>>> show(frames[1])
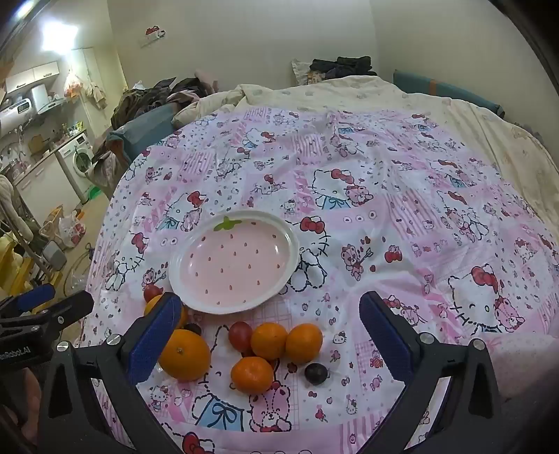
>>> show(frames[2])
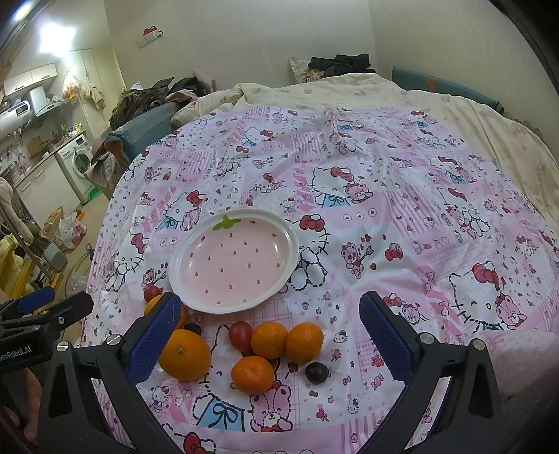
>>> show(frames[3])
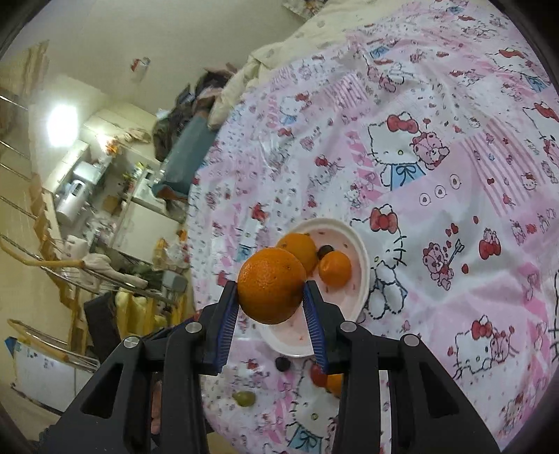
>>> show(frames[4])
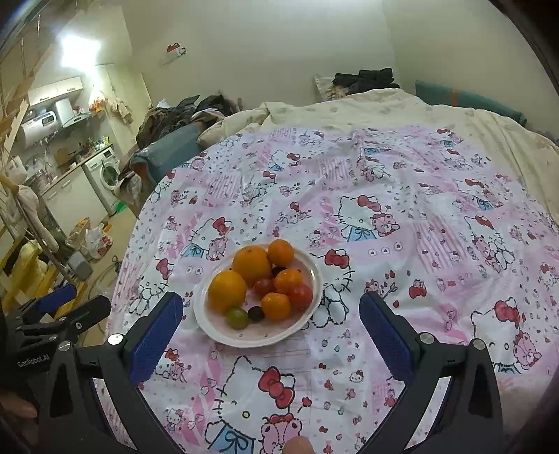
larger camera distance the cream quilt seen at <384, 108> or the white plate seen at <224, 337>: cream quilt
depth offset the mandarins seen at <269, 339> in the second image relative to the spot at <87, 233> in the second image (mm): -1225
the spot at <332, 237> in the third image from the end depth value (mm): 307
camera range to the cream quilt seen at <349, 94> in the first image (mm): 963
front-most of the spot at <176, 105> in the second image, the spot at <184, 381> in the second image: spot at <184, 381> in the second image
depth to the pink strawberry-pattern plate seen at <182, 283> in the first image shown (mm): 293
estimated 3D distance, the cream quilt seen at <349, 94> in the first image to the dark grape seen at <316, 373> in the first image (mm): 1262
